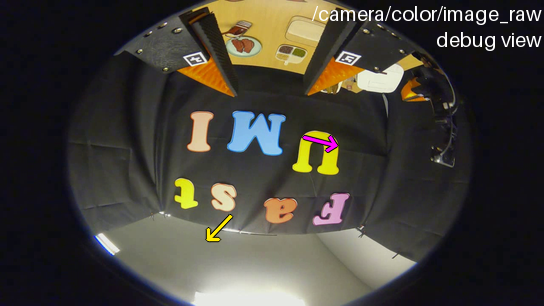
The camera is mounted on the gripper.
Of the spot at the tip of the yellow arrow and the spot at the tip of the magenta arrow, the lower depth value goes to the spot at the tip of the magenta arrow.
